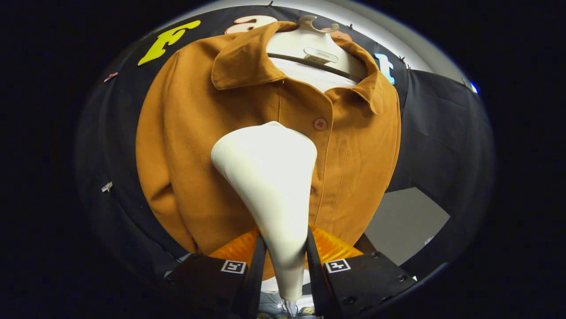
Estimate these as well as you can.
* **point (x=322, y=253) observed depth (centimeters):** 8.3
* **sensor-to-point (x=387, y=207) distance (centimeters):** 35.6
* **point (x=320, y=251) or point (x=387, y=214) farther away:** point (x=387, y=214)
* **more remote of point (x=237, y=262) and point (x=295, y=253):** point (x=295, y=253)
